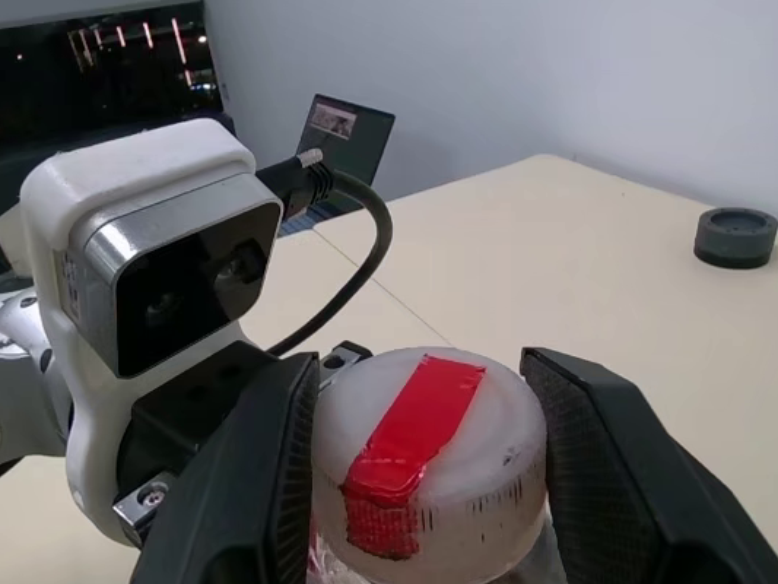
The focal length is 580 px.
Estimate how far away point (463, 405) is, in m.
0.09
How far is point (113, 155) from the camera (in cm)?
11.3
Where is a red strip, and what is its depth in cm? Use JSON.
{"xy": [421, 424], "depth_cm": 8.7}
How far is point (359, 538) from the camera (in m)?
0.08
